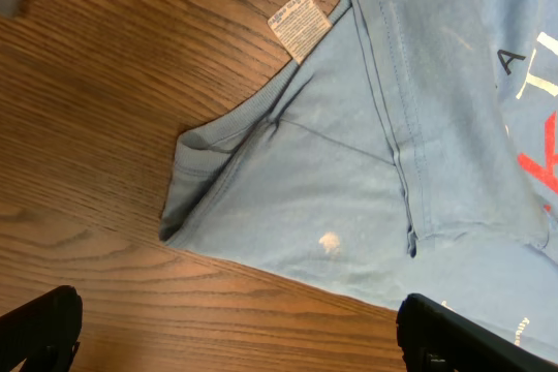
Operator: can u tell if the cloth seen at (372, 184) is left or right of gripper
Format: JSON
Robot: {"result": "right"}
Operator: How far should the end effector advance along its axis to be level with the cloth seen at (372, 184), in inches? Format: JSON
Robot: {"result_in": 5.0}
